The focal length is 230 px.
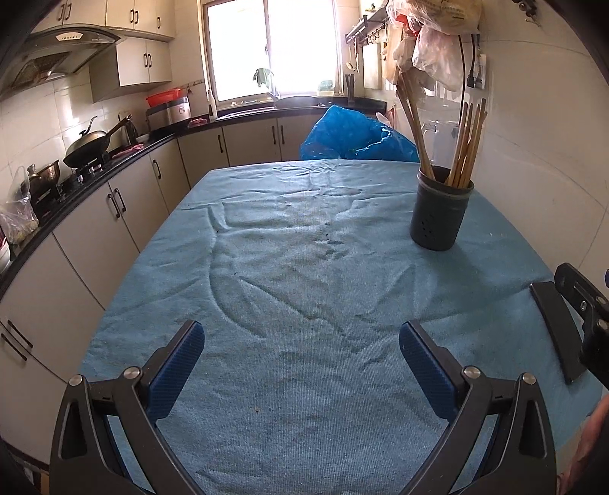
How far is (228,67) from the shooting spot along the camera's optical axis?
4.895ft

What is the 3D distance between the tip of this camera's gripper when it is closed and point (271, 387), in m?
0.089

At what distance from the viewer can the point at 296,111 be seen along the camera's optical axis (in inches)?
49.74

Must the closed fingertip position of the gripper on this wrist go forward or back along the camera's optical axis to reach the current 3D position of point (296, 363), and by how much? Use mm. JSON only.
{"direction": "forward", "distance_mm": 58}

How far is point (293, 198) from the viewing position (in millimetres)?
424

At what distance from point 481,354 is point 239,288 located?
10.81 inches

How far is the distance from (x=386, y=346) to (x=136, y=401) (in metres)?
0.199

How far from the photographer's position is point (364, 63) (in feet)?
4.138

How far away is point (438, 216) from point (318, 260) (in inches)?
6.61

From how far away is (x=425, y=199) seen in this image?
0.869 feet

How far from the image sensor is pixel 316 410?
0.154 m

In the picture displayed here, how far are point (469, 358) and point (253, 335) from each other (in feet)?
0.706

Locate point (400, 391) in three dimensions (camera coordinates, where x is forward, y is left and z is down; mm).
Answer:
(158, -82, 113)

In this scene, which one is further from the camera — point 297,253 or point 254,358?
point 297,253

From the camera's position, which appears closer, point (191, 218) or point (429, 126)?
point (191, 218)

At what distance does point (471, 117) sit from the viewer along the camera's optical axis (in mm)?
227

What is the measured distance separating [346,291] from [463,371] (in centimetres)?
18.8

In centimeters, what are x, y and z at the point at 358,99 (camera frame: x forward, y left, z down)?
(155.6, -45.6, -125.7)

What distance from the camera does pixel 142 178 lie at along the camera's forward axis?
1008mm

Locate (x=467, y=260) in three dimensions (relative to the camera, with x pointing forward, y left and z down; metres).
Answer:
(0.272, -0.235, 0.008)

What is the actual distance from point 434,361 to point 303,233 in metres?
0.277

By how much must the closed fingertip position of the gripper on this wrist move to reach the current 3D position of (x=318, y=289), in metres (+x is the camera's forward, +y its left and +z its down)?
(0.124, -0.018, 0.003)

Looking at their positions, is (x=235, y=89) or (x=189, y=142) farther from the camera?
(x=235, y=89)

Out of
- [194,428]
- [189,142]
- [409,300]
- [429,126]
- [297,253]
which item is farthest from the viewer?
[189,142]

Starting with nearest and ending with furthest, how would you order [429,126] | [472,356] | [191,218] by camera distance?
[472,356] → [191,218] → [429,126]

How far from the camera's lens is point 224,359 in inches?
7.56

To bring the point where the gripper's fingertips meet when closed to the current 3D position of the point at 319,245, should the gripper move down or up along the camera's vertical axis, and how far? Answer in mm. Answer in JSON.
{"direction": "up", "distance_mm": 48}
